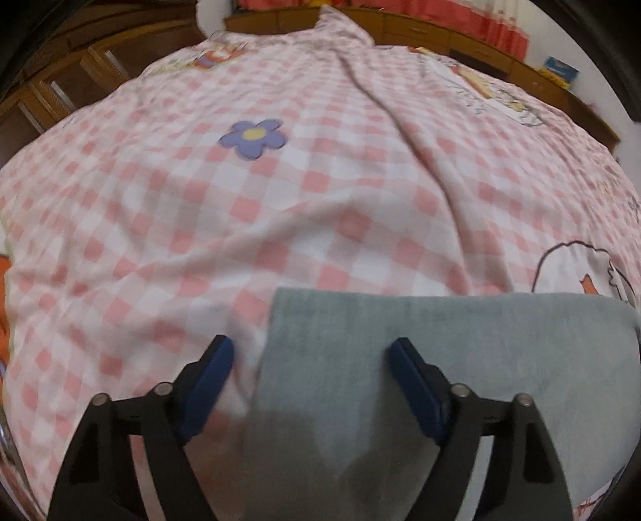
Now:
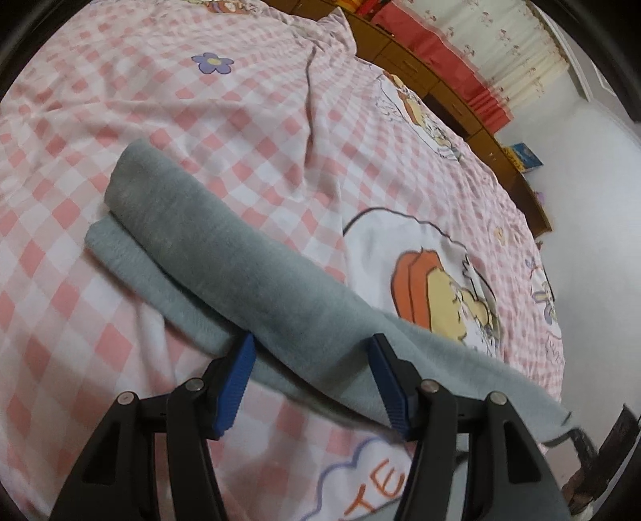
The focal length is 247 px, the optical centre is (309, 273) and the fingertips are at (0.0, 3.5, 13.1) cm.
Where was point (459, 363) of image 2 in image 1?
out of view
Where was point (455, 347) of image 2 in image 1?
out of view
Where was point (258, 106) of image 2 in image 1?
[365, 187]
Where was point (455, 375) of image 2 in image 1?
out of view
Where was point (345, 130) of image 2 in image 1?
[468, 163]
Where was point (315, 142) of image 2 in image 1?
[459, 210]
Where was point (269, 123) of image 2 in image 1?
[397, 213]
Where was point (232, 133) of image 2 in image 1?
[352, 249]
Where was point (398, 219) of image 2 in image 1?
[554, 258]
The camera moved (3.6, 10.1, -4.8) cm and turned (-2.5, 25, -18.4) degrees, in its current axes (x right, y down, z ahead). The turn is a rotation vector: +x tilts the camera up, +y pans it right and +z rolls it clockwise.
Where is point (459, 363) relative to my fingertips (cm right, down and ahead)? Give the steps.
Match in image 1: out of view, so can't triangulate
Estimated depth ≈ 14.3 cm
Right of the camera ≈ 10.6 cm
Down from the camera ≈ 6.4 cm
Offset = (right, down, depth) − fingertips = (10.6, 6.4, 14.3) − (0.0, 3.5, 13.1) = (10.6, 2.9, 1.2) cm
If I closed now, would that point be between the fingertips? no
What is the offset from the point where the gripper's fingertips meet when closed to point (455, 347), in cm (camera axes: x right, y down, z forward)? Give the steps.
Match in image 1: out of view, so can't triangulate
Estimated depth ≈ 14.7 cm
Right of the camera ≈ 10.3 cm
Down from the camera ≈ 5.2 cm
Offset = (right, down, depth) − fingertips = (10.3, 5.2, 14.7) − (0.0, 3.5, 13.1) = (10.3, 1.7, 1.6) cm
If I closed now, would that point be between the fingertips? no
